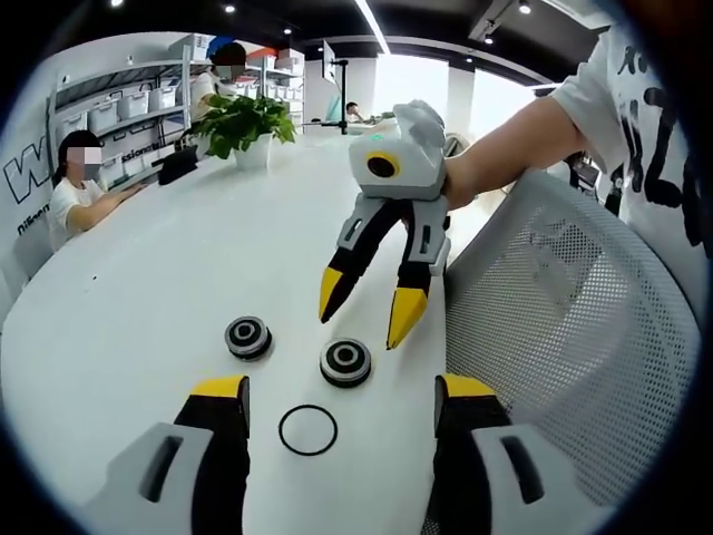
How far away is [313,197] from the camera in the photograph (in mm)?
500

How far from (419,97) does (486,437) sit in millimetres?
5537

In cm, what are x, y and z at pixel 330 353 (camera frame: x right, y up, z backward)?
(-1.9, -6.8, -18.8)

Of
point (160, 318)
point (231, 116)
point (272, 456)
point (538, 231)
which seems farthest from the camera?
point (231, 116)

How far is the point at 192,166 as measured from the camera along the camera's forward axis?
837 millimetres

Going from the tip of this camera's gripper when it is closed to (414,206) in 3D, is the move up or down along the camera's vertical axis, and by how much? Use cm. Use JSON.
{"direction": "up", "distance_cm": 11.5}

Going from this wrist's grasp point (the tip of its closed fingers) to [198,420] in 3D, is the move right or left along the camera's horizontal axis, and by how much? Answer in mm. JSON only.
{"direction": "left", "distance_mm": 59}

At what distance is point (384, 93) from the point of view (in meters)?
3.972

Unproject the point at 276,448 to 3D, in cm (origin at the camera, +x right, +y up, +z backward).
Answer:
(-5.7, -13.2, -13.3)

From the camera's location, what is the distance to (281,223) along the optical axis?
1.315ft

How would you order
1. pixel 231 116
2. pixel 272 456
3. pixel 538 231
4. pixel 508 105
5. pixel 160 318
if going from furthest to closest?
pixel 508 105, pixel 231 116, pixel 160 318, pixel 538 231, pixel 272 456

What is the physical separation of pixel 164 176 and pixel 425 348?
107.4 centimetres

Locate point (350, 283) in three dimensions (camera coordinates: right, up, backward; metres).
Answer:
(-0.003, -0.011, -0.217)

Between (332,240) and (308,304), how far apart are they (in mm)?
137

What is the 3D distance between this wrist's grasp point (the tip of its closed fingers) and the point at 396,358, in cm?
9.9

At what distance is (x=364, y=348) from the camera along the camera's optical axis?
19.2 centimetres

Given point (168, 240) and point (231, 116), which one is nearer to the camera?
point (168, 240)

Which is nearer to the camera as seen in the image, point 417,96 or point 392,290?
point 392,290

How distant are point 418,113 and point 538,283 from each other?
0.603ft

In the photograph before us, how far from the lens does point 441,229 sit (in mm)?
180

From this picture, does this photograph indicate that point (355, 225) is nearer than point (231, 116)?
Yes

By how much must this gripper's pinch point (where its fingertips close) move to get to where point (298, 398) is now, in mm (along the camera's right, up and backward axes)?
(-48, -45, -53)

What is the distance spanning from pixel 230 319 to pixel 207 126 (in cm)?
70.3

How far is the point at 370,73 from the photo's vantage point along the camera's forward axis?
3.764 m

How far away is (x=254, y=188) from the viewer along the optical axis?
21.93 inches

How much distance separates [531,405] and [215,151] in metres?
0.940

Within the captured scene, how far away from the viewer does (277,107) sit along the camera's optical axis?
634 mm
